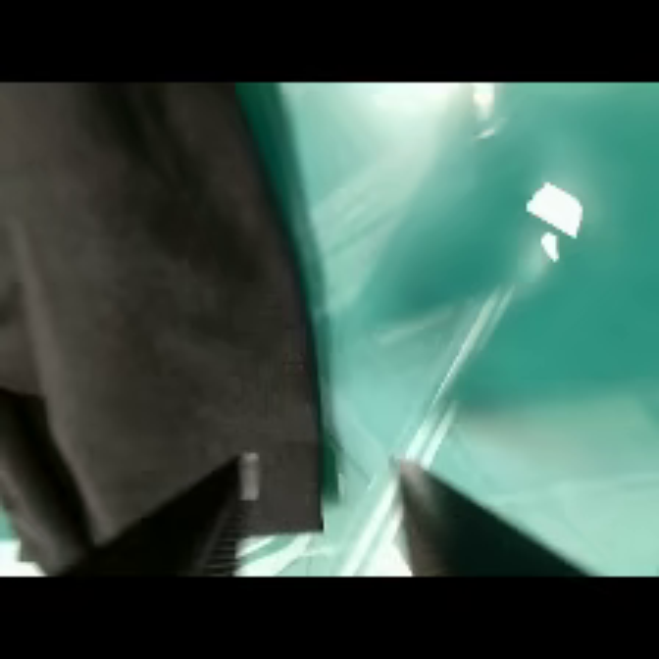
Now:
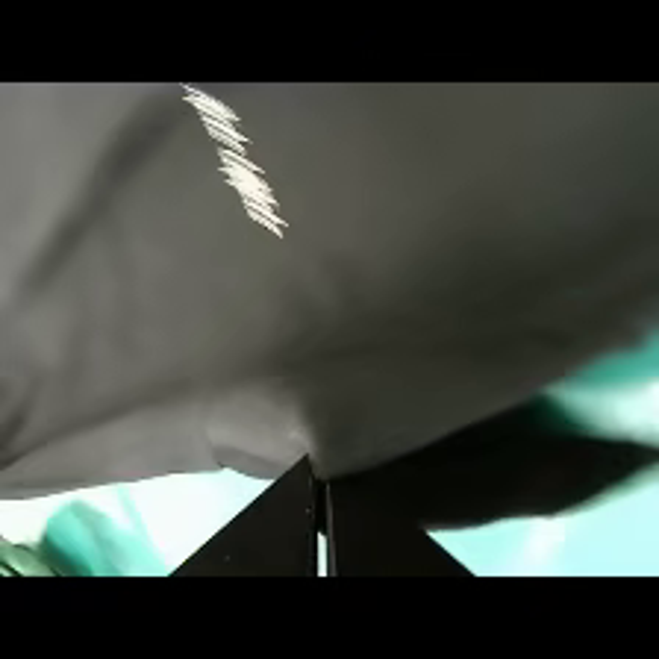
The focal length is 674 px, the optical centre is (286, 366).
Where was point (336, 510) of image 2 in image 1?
on the gripper
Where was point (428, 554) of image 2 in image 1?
on the gripper
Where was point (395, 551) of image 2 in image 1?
on the gripper
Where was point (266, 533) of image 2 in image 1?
on the gripper
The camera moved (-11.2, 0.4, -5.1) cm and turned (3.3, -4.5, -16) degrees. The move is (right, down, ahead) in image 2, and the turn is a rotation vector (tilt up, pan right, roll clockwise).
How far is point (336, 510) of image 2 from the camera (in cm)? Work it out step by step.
In image 1: it moves with the camera, so can't triangulate
Depth by eye ~ 13.1 cm
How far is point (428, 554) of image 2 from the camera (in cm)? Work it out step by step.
In image 1: it moves with the camera, so can't triangulate
Depth by eye ~ 11.0 cm
